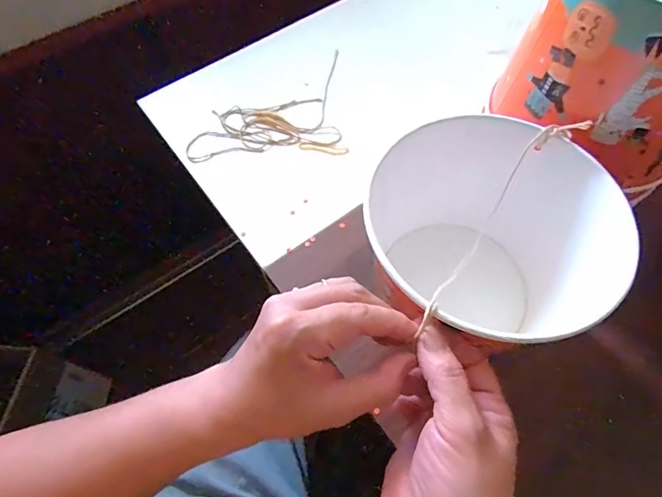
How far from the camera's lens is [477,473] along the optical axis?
0.20 m

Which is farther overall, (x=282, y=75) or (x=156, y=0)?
(x=156, y=0)

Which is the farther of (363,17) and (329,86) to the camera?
(363,17)

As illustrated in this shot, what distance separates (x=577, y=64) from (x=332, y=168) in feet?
0.80

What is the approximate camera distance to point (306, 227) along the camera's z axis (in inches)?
16.65

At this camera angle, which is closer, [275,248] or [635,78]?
[635,78]

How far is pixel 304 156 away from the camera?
469 millimetres

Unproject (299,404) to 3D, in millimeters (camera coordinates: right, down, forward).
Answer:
(-16, 82, 221)

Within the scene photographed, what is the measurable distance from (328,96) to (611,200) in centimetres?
33.8

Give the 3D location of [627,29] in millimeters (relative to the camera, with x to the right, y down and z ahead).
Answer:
(172, -127, 243)

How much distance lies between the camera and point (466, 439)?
200 millimetres

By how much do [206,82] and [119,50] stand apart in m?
0.34

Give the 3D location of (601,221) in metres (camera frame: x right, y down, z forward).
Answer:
(0.179, -0.018, 0.277)

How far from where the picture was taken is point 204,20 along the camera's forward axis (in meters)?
0.83

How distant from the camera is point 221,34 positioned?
34.14 inches

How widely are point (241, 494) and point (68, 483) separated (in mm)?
272

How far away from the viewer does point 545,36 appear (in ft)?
0.95

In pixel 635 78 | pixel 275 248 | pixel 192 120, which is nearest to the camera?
pixel 635 78

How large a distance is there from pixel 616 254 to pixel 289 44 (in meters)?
0.47

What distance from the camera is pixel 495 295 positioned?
1.314 feet

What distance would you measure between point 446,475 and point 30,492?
227mm

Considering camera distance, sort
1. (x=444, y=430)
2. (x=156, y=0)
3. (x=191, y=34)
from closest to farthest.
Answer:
(x=444, y=430) → (x=156, y=0) → (x=191, y=34)

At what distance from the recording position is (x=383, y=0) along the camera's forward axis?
0.61 meters
